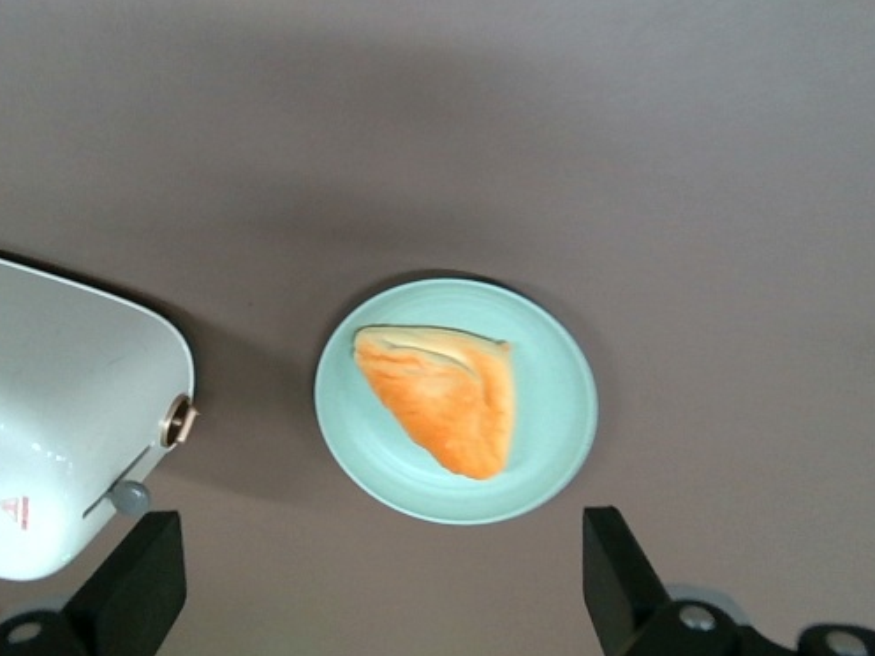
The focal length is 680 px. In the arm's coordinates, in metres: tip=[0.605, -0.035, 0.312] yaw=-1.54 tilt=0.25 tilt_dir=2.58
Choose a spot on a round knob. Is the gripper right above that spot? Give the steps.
Round knob: at (180, 422)
Going straight down, the gripper lands at: (484, 195)
Gap right in the image ≈ -0.218 m
Gap up in the image ≈ -0.159 m
Image right, in the arm's axes = (cos(yaw), sin(yaw)) = (cos(-1.54), sin(-1.54)) = (0.031, -1.000)
Image up, in the arm's axes = (-sin(yaw), cos(yaw)) = (1.000, 0.031)
Move = gap right · image right + gap up · image up = -0.218 · (0.031, -1.000) + (-0.159) · (1.000, 0.031) = (-0.166, 0.213) m
New position = tip + move = (0.605, -0.035) + (-0.166, 0.213) = (0.439, 0.178) m
Length of the move = √((-0.166)² + 0.213²) = 0.270 m
Lined up (within 0.02 m)? 0.270 ≥ 0.02, so no
